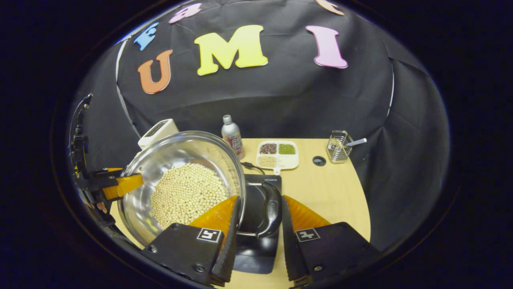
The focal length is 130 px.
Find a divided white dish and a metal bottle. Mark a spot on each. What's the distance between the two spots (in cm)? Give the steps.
Divided white dish: pixel (277, 154), depth ~ 50.0 cm
Metal bottle: pixel (232, 136), depth ~ 44.4 cm
Difference in the image plane ~ 18.1 cm
Depth difference = 50.0 - 44.4 = 5.6 cm
Straight-line distance = sqrt(difference in the image plane**2 + depth difference**2) = sqrt(18.1**2 + 5.6**2) = 18.9 cm
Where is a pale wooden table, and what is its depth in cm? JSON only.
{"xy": [332, 192], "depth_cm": 33.4}
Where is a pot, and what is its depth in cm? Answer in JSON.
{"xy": [182, 182], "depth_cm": 21.9}
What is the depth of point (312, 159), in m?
0.466
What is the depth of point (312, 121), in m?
0.649
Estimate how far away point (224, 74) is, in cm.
52.4
